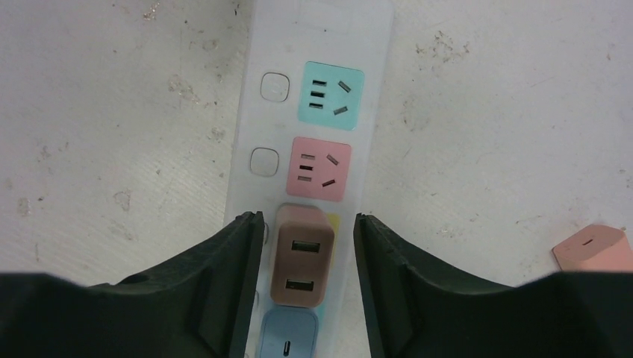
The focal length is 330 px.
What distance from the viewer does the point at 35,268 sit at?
20.6 cm

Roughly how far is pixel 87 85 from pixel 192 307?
7.58 inches

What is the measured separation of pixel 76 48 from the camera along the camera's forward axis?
0.633 ft

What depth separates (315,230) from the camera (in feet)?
0.480

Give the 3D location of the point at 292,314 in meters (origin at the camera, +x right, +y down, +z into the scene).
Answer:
(-0.010, 0.065, 0.154)

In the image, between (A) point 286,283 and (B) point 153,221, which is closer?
(A) point 286,283

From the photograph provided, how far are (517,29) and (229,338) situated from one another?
0.846 ft

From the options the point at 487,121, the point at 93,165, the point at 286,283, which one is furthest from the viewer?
the point at 487,121

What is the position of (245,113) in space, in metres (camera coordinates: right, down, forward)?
(-0.038, -0.036, 0.181)

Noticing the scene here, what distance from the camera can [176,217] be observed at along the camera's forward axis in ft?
0.696

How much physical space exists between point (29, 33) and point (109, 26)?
45mm

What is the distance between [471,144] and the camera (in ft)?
0.751

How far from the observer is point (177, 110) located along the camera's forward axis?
20.4 cm

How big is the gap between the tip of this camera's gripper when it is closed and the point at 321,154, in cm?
5.0

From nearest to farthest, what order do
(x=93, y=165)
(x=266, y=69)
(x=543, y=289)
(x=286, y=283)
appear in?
(x=543, y=289), (x=286, y=283), (x=266, y=69), (x=93, y=165)

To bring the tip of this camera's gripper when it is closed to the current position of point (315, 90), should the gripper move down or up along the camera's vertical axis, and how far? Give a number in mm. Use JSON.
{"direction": "up", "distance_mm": 67}

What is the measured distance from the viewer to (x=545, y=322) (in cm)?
3.3

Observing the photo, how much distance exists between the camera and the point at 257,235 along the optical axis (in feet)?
0.456

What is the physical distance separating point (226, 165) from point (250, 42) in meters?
0.079

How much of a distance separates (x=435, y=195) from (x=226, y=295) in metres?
0.180

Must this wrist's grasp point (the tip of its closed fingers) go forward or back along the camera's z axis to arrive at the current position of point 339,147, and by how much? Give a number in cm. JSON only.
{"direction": "forward", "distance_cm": 3.9}

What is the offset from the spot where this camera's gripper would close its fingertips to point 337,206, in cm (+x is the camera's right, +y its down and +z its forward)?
(1.7, -0.2, 4.5)

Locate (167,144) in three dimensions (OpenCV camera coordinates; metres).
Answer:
(-0.093, -0.022, 0.206)

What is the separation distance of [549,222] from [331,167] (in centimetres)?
18.3

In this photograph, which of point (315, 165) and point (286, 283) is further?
point (315, 165)

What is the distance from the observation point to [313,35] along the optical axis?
178 mm

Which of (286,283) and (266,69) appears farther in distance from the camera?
(266,69)
